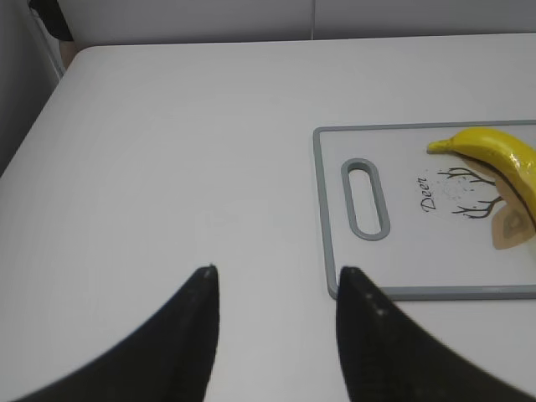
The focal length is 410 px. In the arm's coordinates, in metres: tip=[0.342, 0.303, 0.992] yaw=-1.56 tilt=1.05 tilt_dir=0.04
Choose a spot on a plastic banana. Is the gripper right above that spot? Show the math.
Plastic banana: pixel (497, 157)
Where the gripper would land: below the image
Offset right in the image ≈ 0.225 m
Offset up in the image ≈ 0.257 m
Image right, in the arm's axes = (cos(yaw), sin(yaw)) = (cos(-1.56), sin(-1.56)) = (0.011, -1.000)
Image up, in the arm's axes = (-sin(yaw), cos(yaw)) = (1.000, 0.011)
Move = offset right × image right + offset up × image up = 0.225 × (0.011, -1.000) + 0.257 × (1.000, 0.011) = (0.259, -0.222) m
Target = tip + move = (0.342, 0.303) + (0.259, -0.222) = (0.601, 0.081) m
Distance to move = √(0.259² + (-0.222)²) = 0.341 m
Lined up (within 0.02 m)? 0.341 ≥ 0.02, so no
